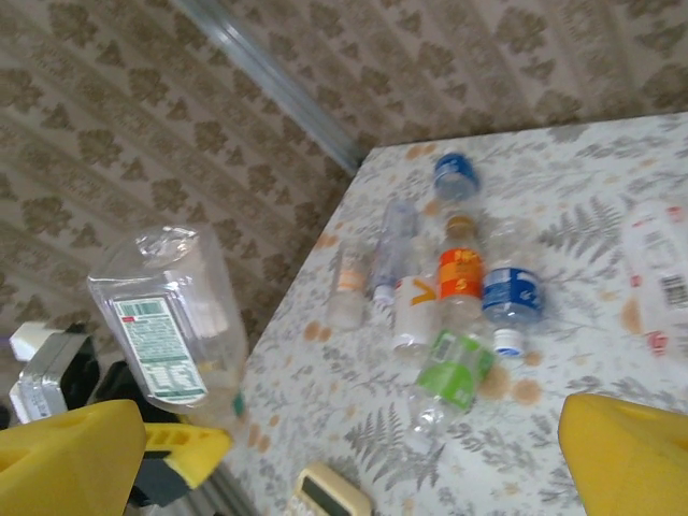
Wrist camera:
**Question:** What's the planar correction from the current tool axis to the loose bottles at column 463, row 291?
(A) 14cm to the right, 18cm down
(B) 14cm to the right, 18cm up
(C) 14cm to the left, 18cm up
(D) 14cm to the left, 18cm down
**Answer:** A

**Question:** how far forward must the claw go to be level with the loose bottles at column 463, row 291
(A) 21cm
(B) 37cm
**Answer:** B

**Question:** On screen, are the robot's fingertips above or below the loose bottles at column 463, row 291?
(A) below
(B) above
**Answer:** A

